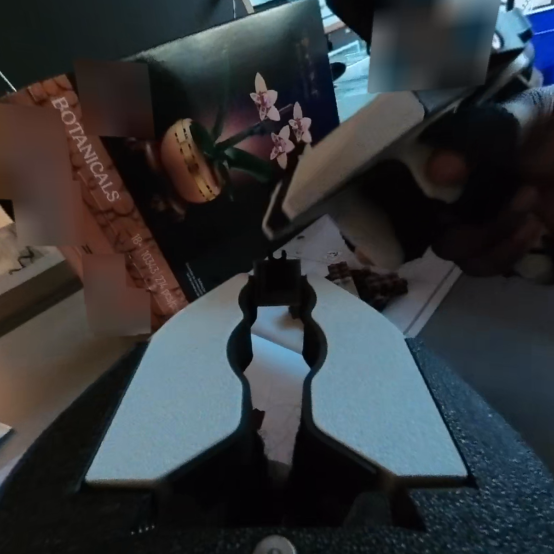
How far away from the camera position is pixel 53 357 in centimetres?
33.5

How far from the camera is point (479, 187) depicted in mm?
147

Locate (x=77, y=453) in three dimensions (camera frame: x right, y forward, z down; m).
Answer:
(-0.037, 0.066, 0.033)

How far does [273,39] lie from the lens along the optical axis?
1.061ft

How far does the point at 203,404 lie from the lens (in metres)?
0.076

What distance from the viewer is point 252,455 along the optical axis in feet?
0.634

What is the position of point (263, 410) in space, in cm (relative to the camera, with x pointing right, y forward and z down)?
(-0.8, 21.4, 7.9)

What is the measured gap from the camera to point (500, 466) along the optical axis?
0.063 m

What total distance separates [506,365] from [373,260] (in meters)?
0.104

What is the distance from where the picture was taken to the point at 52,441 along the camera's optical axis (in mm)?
68

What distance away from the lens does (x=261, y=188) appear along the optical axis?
34.9 centimetres

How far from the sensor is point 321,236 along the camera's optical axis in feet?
1.236

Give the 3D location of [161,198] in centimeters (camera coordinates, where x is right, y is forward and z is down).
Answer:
(-8.8, 28.8, -5.9)
